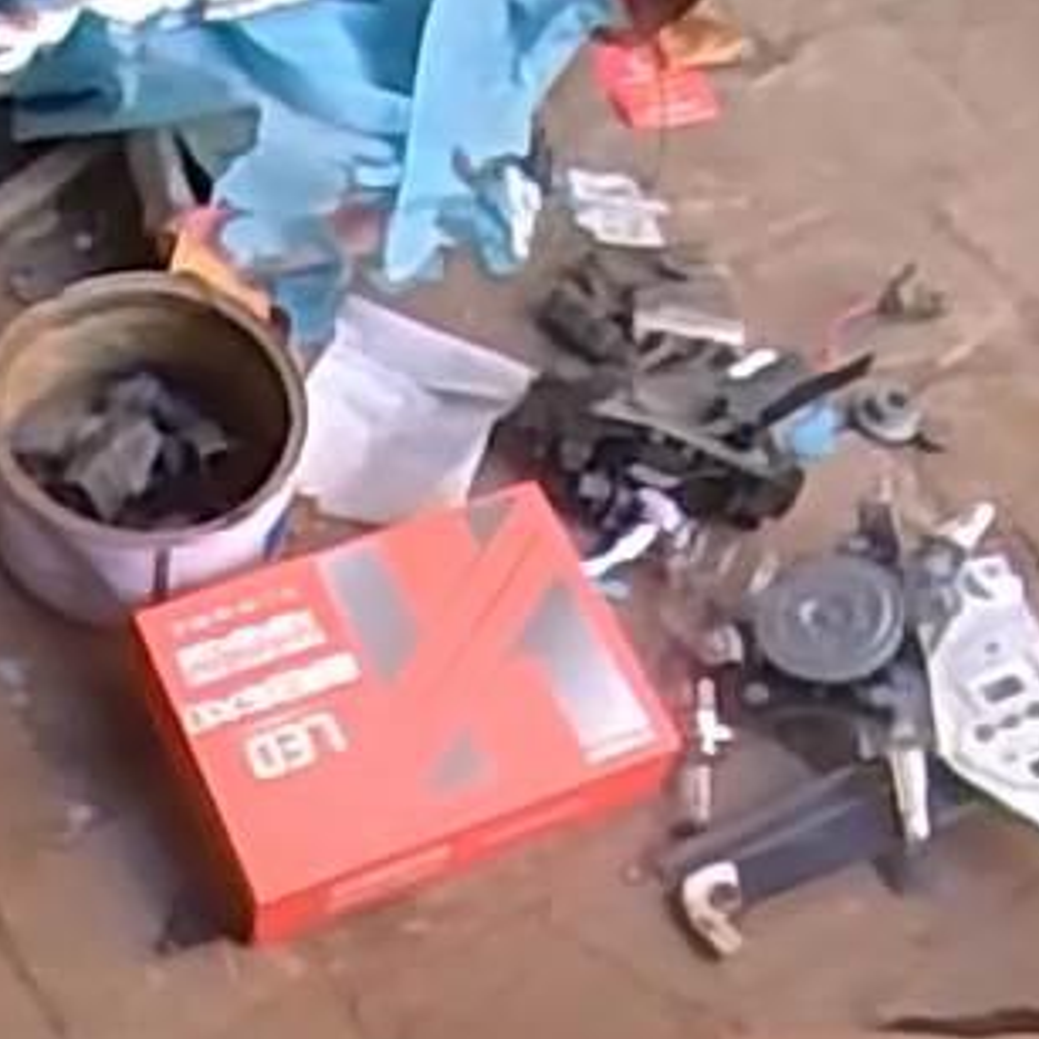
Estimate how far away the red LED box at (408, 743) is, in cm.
99.2
